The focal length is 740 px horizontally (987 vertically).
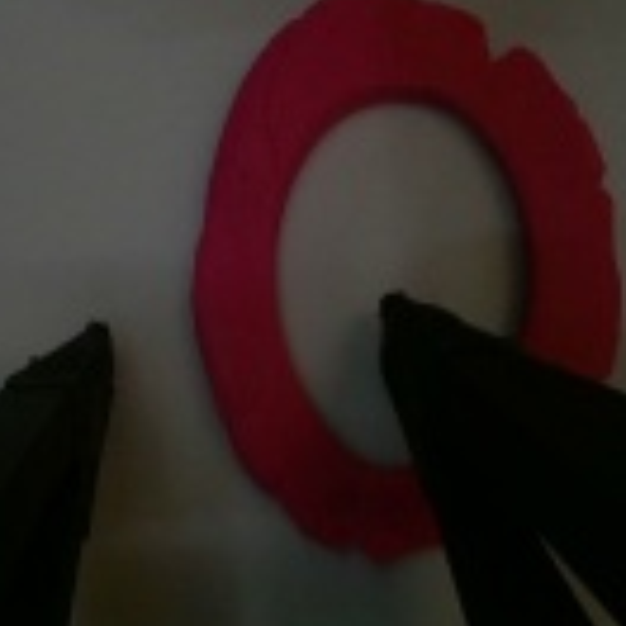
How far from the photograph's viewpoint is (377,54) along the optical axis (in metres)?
0.163

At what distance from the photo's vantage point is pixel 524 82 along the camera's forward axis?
16.6cm

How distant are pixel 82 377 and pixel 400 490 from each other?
0.227 ft

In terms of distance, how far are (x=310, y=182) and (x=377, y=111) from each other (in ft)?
0.063

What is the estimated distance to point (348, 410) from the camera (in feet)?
0.522

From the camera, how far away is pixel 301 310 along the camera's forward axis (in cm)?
15.9

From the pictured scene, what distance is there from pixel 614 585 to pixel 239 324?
0.088 metres

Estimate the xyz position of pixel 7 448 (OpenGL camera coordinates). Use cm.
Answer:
(-3.9, -1.3, -9.2)

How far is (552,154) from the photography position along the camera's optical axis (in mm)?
166

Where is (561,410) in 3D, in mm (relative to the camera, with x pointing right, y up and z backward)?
(31, -9, -100)

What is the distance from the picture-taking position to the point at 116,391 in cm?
15.3

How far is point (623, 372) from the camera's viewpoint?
166 mm

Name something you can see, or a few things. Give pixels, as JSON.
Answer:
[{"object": "red dough ring", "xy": [253, 225]}]

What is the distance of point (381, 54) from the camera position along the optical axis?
6.41 inches
